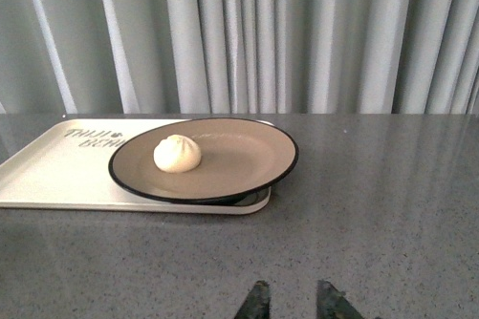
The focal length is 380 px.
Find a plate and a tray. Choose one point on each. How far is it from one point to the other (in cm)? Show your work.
Plate: pixel (248, 154), depth ≈ 50.3 cm
Tray: pixel (58, 173), depth ≈ 52.4 cm
Offset in the image plane ≈ 26.3 cm
Depth offset = 52.4 - 50.3 = 2.1 cm
Distance = sqrt(offset in the image plane^2 + depth offset^2) = sqrt(26.3^2 + 2.1^2) = 26.4 cm
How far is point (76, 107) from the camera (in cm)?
71.5
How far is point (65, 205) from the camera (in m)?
0.441
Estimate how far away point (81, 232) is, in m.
0.412
